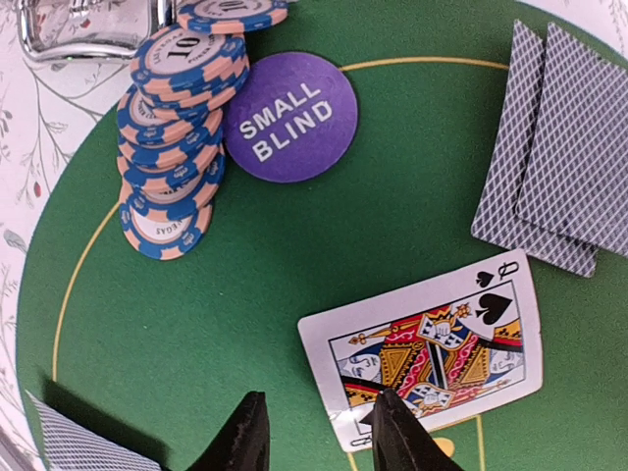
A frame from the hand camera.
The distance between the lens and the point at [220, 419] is 12 cm.
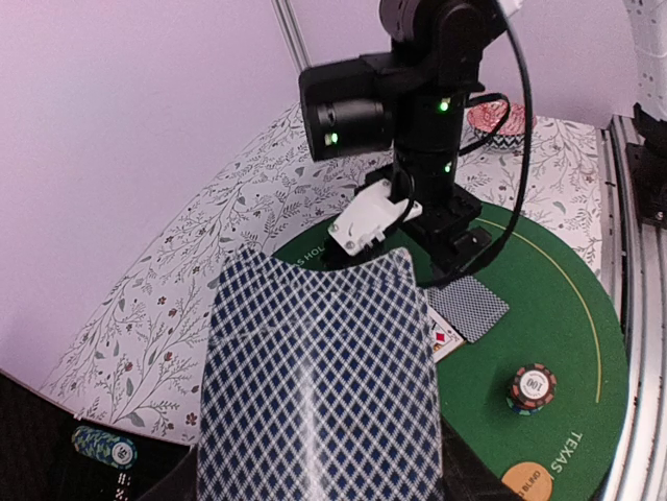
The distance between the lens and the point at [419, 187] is 29 cm.
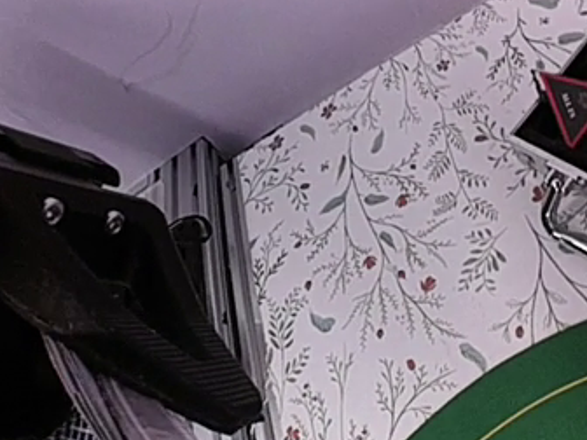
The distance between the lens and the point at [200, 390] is 11 cm.
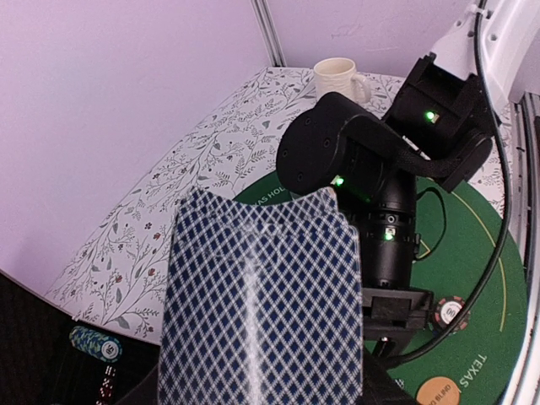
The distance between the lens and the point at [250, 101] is 71 cm.
